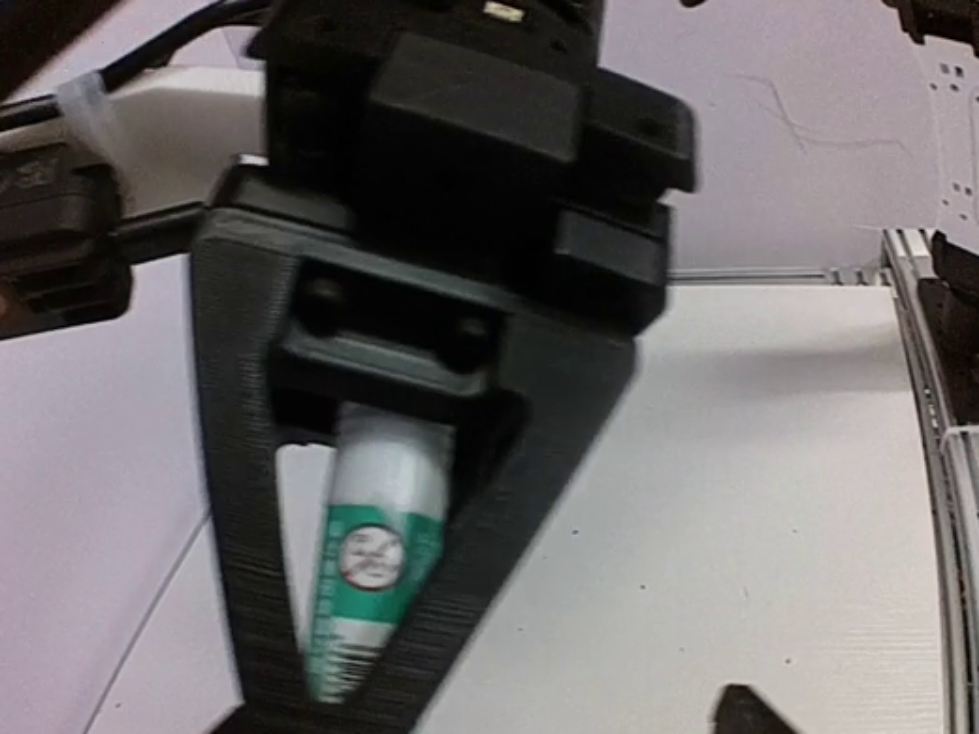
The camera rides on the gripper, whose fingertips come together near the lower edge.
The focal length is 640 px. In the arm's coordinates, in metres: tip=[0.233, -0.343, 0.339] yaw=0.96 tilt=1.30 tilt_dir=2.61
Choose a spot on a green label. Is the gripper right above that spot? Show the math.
Green label: at (369, 576)
Going straight down, the gripper lands at: (506, 725)
Error right in the image ≈ -0.011 m
Error up in the image ≈ 0.011 m
Image right, in the arm's axes = (cos(yaw), sin(yaw)) = (cos(0.96), sin(0.96)) = (0.574, 0.819)
Image up, in the arm's axes = (-sin(yaw), cos(yaw)) = (-0.819, 0.574)
Move = error right × image right + error up × image up = -0.011 × (0.574, 0.819) + 0.011 × (-0.819, 0.574) = (-0.015, -0.003) m
Goal = tip + move = (0.233, -0.343) + (-0.015, -0.003) = (0.218, -0.346) m
Distance to move = √((-0.015)² + (-0.003)²) = 0.015 m
Lined up (within 0.02 m)? 0.015 < 0.02, so yes
